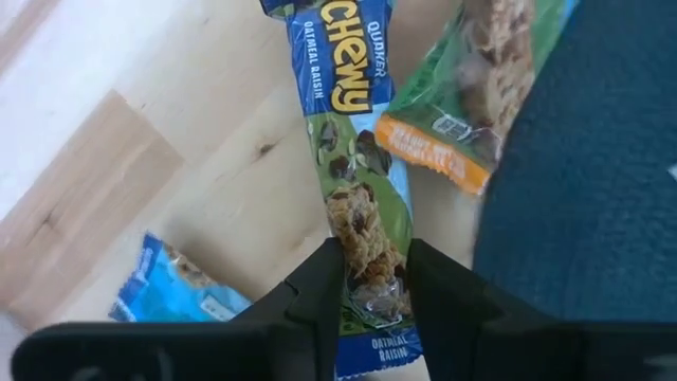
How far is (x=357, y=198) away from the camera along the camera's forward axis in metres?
0.094

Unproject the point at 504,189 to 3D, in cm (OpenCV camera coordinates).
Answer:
(5.4, -0.1, 11.3)

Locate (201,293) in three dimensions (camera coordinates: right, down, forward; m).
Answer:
(-0.046, 0.033, 0.114)

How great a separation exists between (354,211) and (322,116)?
0.027 meters

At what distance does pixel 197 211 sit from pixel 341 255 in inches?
2.49

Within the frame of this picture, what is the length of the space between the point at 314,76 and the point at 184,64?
57 millimetres

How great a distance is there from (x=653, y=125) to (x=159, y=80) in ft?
0.533

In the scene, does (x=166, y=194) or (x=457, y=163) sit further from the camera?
(x=166, y=194)

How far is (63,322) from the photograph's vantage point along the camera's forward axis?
14.2 cm

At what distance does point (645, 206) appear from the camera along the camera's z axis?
10.8 centimetres

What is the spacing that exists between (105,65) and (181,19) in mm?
33

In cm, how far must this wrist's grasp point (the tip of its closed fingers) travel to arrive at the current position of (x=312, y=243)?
2.5

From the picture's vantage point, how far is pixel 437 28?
0.109m

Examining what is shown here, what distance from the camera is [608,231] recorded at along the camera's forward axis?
0.361 ft

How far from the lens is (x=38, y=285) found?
0.450 feet

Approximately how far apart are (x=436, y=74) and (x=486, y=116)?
0.059 ft

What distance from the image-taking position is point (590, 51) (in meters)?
0.104

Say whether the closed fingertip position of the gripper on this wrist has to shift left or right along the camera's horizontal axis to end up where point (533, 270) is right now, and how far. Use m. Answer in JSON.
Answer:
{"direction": "right", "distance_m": 0.054}

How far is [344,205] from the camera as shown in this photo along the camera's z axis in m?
0.094

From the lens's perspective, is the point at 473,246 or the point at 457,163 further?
the point at 473,246

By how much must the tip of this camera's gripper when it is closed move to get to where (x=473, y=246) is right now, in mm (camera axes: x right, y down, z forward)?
(35, -1, 8)

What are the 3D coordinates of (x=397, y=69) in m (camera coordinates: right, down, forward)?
(0.019, -0.041, 0.113)

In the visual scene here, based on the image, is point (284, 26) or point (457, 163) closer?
point (457, 163)

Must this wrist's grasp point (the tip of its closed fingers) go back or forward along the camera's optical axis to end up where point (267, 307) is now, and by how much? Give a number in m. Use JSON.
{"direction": "back", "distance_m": 0.046}

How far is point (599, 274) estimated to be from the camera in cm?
11.2
